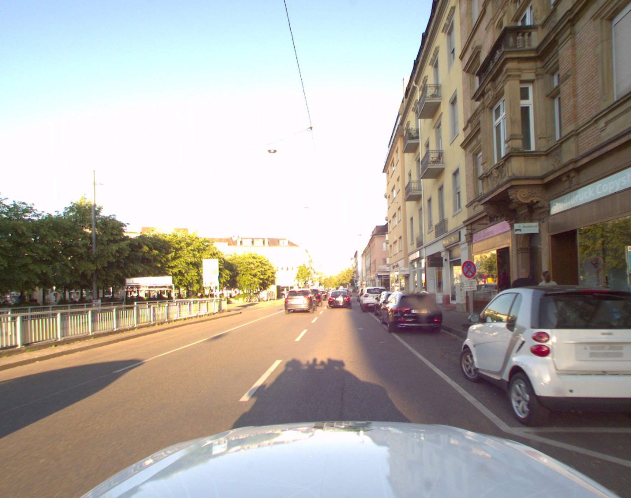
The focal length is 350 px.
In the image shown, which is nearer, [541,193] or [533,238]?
[541,193]

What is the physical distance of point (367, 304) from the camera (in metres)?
22.4

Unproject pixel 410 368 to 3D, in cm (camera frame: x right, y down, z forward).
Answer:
(188, 232, 663)

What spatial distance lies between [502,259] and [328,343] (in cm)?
958

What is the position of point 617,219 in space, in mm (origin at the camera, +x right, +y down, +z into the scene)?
(7555, -717, 8477)

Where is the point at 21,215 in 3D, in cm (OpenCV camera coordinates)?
(-1872, -199, 2444)

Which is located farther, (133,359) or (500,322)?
(133,359)

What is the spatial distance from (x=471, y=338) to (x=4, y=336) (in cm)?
1161

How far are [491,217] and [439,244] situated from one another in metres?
10.1

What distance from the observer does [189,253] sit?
37204 mm

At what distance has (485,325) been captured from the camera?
196 inches

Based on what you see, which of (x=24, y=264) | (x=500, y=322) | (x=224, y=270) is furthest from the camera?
(x=224, y=270)

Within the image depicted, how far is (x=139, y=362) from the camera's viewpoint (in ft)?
27.3

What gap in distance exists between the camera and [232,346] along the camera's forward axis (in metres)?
9.95

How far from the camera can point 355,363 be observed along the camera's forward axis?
23.4 ft

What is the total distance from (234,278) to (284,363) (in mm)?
42075

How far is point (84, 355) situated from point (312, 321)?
9.25 m

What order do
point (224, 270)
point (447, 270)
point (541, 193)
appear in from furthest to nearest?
point (224, 270)
point (447, 270)
point (541, 193)

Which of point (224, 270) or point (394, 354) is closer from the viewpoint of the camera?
point (394, 354)

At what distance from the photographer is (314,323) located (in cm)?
1631

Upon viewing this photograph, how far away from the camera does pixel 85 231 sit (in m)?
29.2

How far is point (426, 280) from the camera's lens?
2608 centimetres

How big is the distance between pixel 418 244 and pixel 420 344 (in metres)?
19.9
